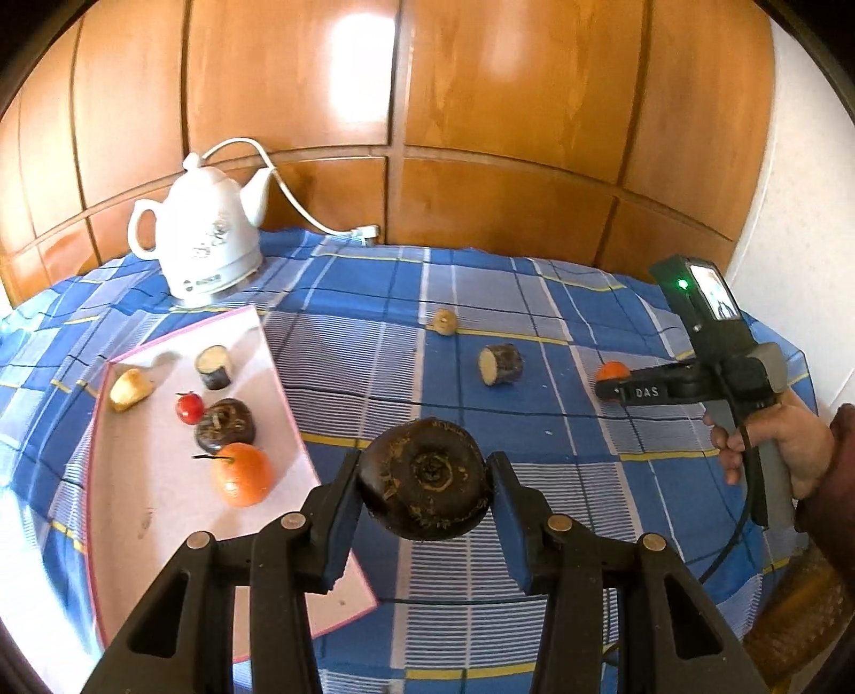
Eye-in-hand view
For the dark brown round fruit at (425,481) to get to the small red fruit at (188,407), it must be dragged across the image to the left.
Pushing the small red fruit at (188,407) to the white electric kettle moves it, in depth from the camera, farther
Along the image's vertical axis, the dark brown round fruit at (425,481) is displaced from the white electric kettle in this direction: down.
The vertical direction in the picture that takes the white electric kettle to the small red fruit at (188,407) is down.
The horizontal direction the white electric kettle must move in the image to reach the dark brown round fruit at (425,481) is right.
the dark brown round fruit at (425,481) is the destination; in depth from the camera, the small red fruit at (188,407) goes closer
